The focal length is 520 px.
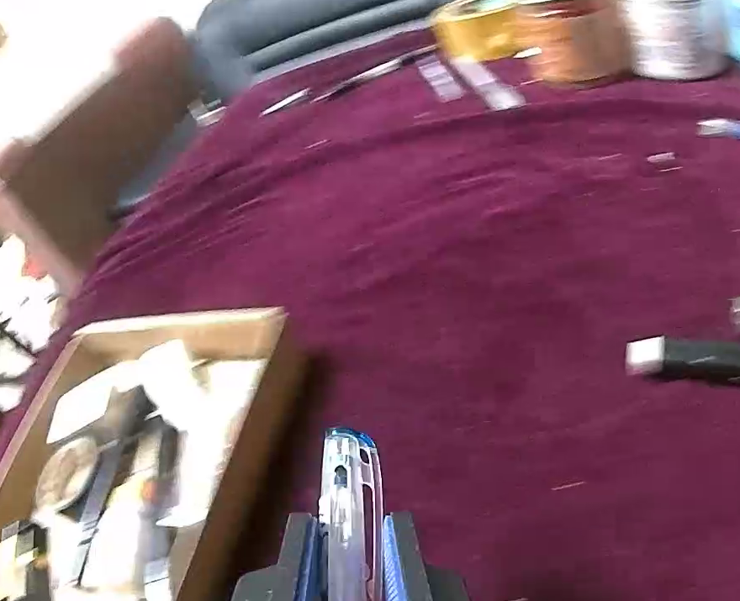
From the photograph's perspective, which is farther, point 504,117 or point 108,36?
point 108,36

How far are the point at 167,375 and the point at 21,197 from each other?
1.172 m

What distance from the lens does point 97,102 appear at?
1.304 meters

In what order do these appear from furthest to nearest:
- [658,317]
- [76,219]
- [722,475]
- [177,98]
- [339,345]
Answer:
1. [177,98]
2. [76,219]
3. [339,345]
4. [658,317]
5. [722,475]

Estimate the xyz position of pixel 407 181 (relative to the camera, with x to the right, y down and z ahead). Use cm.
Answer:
(2.7, -8.5, 36.3)

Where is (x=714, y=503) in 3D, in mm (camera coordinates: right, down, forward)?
(127, 67, 148)

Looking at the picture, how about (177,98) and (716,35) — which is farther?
(177,98)

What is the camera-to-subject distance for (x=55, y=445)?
29.6 centimetres

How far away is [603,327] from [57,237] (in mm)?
1378

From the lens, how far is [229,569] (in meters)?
0.206

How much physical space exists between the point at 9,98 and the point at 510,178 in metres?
2.650

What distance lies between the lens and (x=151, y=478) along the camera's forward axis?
0.795 feet

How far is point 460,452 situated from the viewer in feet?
0.678

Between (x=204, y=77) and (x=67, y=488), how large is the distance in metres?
1.566

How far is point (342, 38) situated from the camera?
133.8cm

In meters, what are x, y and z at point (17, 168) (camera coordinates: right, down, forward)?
(-0.882, -0.382, 1.080)

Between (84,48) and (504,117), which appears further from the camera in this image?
(84,48)

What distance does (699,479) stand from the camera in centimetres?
15.7

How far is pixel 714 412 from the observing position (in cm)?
17.1

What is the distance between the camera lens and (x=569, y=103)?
0.355m

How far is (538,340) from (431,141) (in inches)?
8.42

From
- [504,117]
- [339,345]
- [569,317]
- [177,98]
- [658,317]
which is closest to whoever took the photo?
[658,317]

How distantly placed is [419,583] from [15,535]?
0.310 metres
